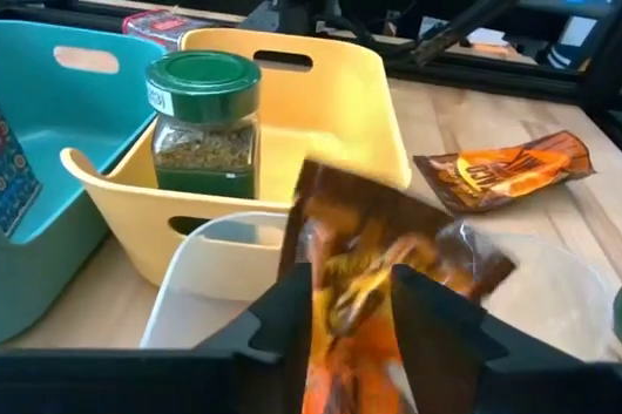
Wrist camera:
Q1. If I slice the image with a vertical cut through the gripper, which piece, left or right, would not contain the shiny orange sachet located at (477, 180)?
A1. left

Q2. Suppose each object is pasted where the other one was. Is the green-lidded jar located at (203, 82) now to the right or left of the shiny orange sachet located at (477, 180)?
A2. right

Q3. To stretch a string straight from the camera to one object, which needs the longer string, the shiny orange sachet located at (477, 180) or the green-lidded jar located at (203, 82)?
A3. the shiny orange sachet

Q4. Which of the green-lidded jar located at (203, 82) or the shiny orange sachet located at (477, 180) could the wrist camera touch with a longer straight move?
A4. the shiny orange sachet

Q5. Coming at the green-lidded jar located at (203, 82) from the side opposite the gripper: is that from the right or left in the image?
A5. left

